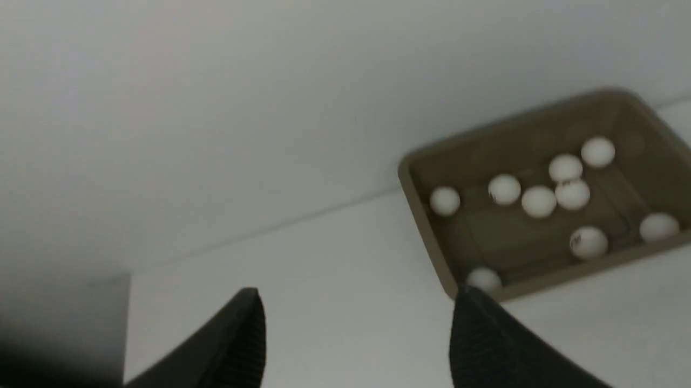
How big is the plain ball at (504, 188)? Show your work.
Physical span ≈ 3.8 cm
Edges: (490, 196), (518, 182)
Span in pixels = √((518 − 490)² + (196 − 182)²) = 31 px
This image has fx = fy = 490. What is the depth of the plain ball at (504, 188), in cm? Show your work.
Depth = focal length × physical span ÷ span in pixels = 490 × 3.8 ÷ 31 = 60.1 cm
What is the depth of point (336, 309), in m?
0.617
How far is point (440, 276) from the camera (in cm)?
49.7
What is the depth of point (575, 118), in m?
0.613
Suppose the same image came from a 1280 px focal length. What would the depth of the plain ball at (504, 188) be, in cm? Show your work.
Depth = focal length × physical span ÷ span in pixels = 1280 × 3.8 ÷ 31 = 156.9 cm
